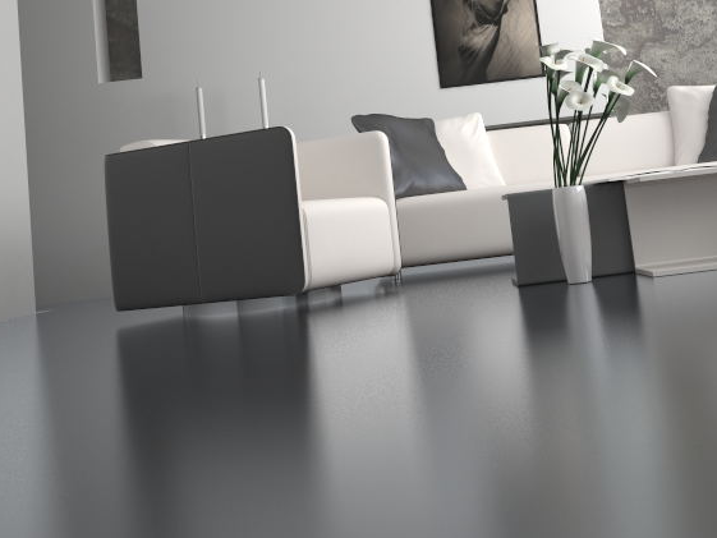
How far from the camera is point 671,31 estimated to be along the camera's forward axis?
25.8ft

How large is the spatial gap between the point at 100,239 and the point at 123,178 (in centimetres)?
365

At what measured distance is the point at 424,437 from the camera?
136 centimetres

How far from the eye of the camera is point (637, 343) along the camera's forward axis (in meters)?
1.97

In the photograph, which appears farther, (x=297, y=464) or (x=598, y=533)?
(x=297, y=464)

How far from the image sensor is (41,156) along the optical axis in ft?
26.5

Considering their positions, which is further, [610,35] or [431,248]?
[610,35]

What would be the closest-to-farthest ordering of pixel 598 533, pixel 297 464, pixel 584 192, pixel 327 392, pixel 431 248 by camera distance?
pixel 598 533
pixel 297 464
pixel 327 392
pixel 584 192
pixel 431 248

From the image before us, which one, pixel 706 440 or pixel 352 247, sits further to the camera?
pixel 352 247

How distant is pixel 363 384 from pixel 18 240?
4939 millimetres

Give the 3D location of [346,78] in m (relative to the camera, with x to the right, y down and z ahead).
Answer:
(-0.09, -1.32, 7.84)

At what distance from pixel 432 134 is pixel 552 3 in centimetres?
240

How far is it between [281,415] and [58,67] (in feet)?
22.5

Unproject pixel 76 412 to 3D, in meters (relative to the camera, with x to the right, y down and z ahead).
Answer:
(-0.47, 0.23, 2.02)

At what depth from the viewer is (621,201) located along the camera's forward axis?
382cm

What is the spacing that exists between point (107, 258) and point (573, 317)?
19.4 feet

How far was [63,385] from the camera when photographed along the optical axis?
2.49 m

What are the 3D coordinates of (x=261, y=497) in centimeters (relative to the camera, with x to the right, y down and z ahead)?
(-9, 22, 117)

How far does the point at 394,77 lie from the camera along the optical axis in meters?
7.81

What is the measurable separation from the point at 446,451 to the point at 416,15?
268 inches

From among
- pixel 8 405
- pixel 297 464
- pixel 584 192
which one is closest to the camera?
pixel 297 464

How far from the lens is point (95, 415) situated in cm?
194

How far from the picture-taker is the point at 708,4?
7.84 m
